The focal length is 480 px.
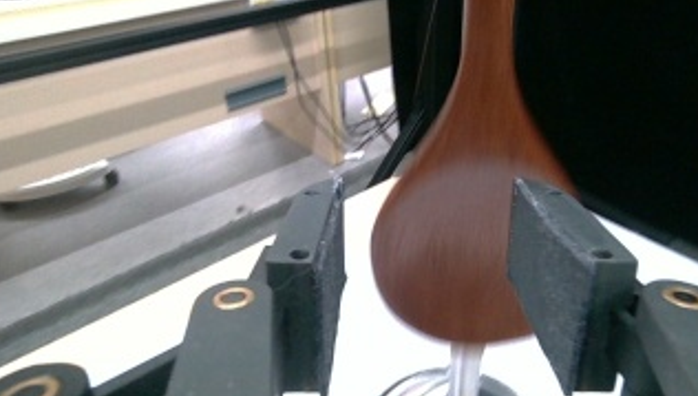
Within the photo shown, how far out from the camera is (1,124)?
47.41 inches

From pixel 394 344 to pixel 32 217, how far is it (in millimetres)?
1856

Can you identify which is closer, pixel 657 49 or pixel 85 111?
pixel 657 49

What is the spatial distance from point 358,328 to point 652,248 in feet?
1.009

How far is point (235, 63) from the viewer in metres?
1.475

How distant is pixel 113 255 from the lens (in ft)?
5.297

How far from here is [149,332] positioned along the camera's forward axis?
1.589ft

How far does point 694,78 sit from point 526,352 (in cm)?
45.0

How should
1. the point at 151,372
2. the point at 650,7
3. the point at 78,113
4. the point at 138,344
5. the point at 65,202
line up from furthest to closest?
the point at 65,202 > the point at 78,113 > the point at 650,7 > the point at 138,344 > the point at 151,372

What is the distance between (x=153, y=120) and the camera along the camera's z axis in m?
1.408

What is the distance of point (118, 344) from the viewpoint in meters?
0.476

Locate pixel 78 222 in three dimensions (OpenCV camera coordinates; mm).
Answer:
(-985, 88, 1809)

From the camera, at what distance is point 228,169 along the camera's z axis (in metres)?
2.012

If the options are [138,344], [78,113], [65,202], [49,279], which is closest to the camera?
[138,344]

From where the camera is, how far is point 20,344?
138.7 cm

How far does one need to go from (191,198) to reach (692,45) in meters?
1.658

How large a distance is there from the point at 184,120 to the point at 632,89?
3.959 feet

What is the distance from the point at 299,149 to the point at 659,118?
5.115ft

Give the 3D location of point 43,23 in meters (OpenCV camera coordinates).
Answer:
(-0.661, -0.379, 1.069)

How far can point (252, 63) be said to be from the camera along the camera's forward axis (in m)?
1.508

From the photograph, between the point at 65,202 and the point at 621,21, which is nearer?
the point at 621,21

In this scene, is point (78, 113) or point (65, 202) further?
point (65, 202)

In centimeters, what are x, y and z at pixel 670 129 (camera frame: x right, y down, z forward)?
(44.6, -9.5, 63.4)
